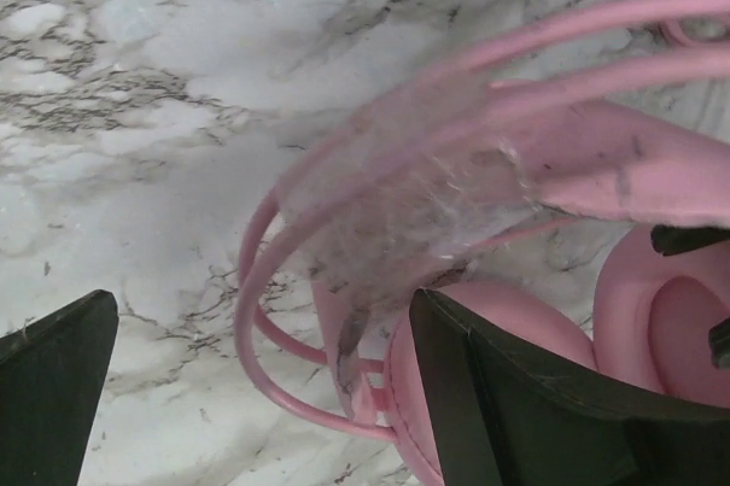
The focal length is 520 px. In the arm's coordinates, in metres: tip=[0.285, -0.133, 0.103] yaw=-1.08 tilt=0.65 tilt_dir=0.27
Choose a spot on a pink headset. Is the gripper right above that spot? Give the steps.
Pink headset: pixel (495, 170)
Going straight down, the gripper lands at: (240, 231)
Gap right in the picture: about 0.038 m
Gap up in the picture: about 0.043 m
Picture right, in the arm's axes = (cos(yaw), sin(yaw)) = (cos(-1.08), sin(-1.08)) = (0.471, -0.882)
Picture up, in the arm's axes = (-sin(yaw), cos(yaw)) = (0.882, 0.471)
Move = gap right * picture right + gap up * picture up = 0.038 * (0.471, -0.882) + 0.043 * (0.882, 0.471) = (0.056, -0.013) m
Target = tip + move = (0.285, -0.133) + (0.056, -0.013) = (0.341, -0.146) m
Length of the move = sqrt(0.056^2 + (-0.013)^2) = 0.057 m
Lined up (within 0.02 m)? 0.057 >= 0.02, so no
